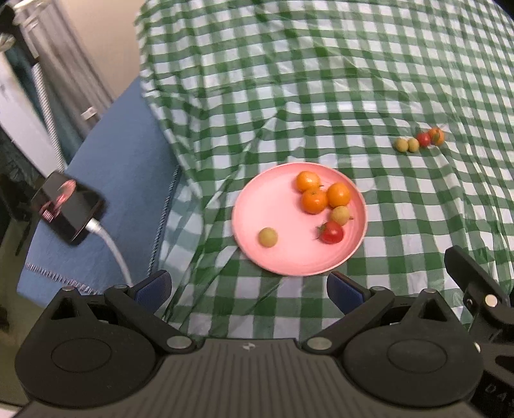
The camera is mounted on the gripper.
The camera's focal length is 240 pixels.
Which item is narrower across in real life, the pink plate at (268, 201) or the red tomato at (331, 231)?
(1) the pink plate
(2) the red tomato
(2) the red tomato

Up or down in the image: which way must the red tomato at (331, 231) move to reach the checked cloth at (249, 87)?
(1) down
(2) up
(2) up

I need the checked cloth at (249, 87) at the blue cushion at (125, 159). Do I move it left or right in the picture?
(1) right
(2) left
(2) left

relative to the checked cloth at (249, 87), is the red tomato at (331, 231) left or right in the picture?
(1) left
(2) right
(2) right

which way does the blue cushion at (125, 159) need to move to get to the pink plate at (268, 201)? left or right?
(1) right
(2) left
(1) right

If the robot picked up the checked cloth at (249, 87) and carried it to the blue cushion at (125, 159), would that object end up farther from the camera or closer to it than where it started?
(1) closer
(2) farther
(1) closer

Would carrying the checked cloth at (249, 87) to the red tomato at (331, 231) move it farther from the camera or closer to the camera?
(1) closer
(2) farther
(1) closer

